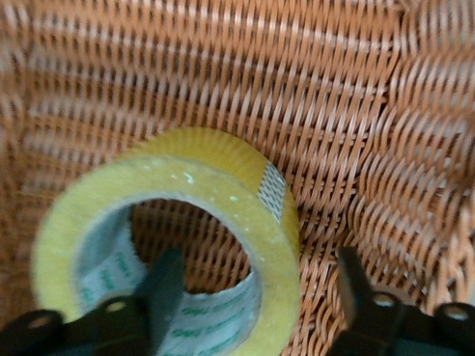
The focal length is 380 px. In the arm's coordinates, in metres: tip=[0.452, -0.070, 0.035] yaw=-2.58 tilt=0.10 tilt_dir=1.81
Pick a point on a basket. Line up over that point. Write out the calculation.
Basket: pixel (385, 41)
Where the gripper would land: (259, 262)
Gap right in the image: about 0.057 m
Gap up in the image: about 0.094 m
Image right, in the arm's axes = (cos(yaw), sin(yaw)) = (cos(-2.58), sin(-2.58)) = (-0.846, -0.533)
Image up, in the arm's axes = (-sin(yaw), cos(yaw)) = (0.533, -0.846)
Move = gap right * image right + gap up * image up = 0.057 * (-0.846, -0.533) + 0.094 * (0.533, -0.846) = (0.002, -0.110) m
Target = tip + move = (0.452, -0.070) + (0.002, -0.110) = (0.454, -0.180) m
Distance to move = sqrt(0.002^2 + (-0.110)^2) = 0.110 m
Already lined up (within 0.02 m)? 0.110 >= 0.02, so no
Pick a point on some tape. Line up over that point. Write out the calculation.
Tape: pixel (85, 260)
Where the gripper would land: (259, 262)
Gap right in the image: about -0.074 m
Gap up in the image: about 0.004 m
Image right, in the arm's axes = (cos(yaw), sin(yaw)) = (cos(-2.58), sin(-2.58)) = (-0.846, -0.533)
Image up, in the arm's axes = (-sin(yaw), cos(yaw)) = (0.533, -0.846)
Move = gap right * image right + gap up * image up = -0.074 * (-0.846, -0.533) + 0.004 * (0.533, -0.846) = (0.065, 0.036) m
Target = tip + move = (0.452, -0.070) + (0.065, 0.036) = (0.517, -0.034) m
Distance to move = sqrt(0.065^2 + 0.036^2) = 0.074 m
Already lined up (within 0.02 m)? 0.074 >= 0.02, so no
